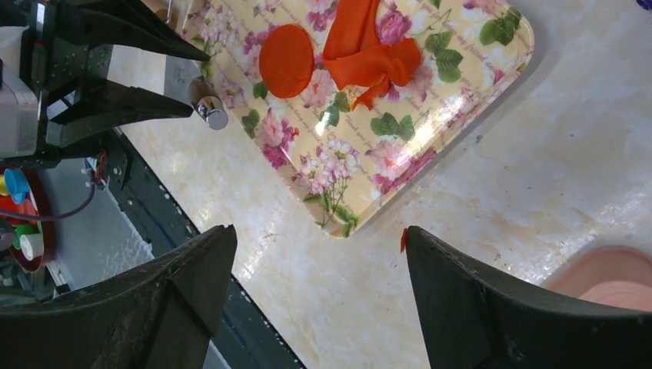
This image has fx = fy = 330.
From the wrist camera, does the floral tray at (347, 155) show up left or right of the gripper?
Right, as far as I can tell.
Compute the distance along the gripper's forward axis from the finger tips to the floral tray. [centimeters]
Still 13 cm.
